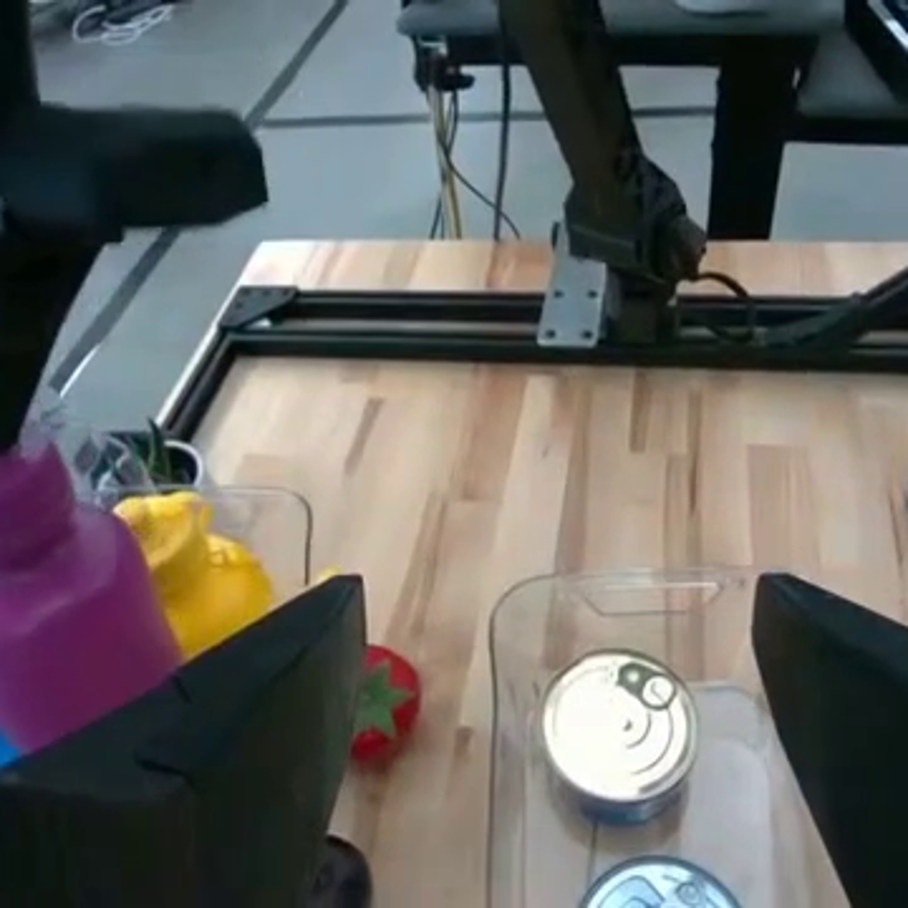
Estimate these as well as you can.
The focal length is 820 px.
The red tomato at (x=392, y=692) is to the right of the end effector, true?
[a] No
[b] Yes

a

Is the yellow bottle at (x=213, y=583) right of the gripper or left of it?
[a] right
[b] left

b

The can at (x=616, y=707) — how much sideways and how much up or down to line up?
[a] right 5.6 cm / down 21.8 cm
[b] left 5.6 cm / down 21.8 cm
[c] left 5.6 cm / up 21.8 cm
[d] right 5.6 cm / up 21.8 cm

a

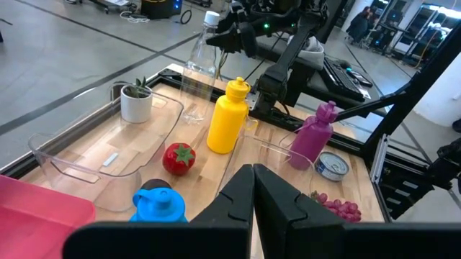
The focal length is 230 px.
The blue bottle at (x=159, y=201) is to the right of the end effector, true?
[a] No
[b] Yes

a

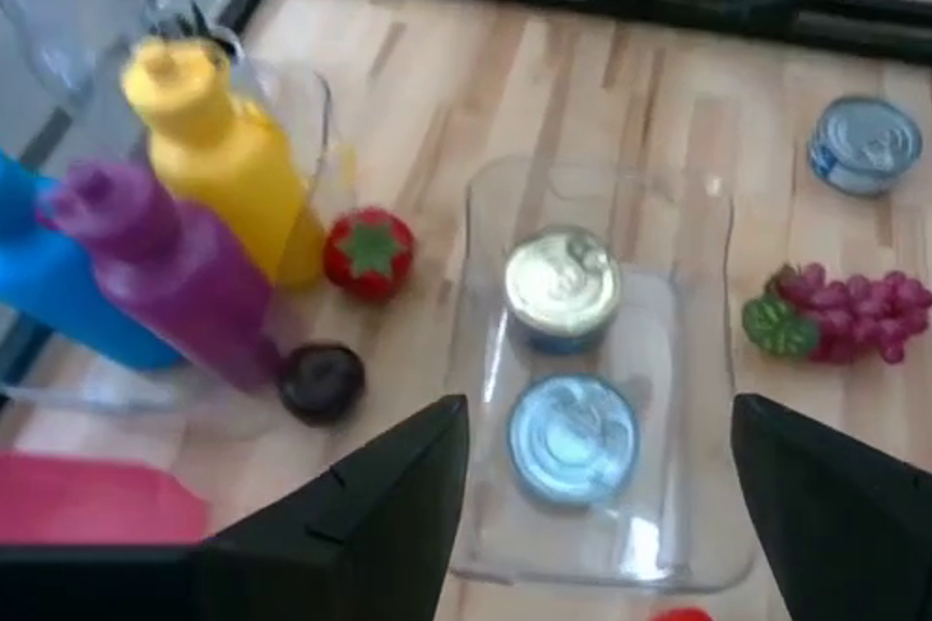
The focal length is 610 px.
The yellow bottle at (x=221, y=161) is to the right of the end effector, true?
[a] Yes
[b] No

b

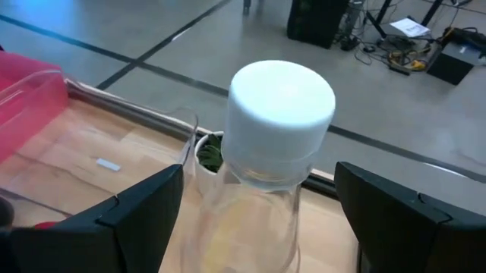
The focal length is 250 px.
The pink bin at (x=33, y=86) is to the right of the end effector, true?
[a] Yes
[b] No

b

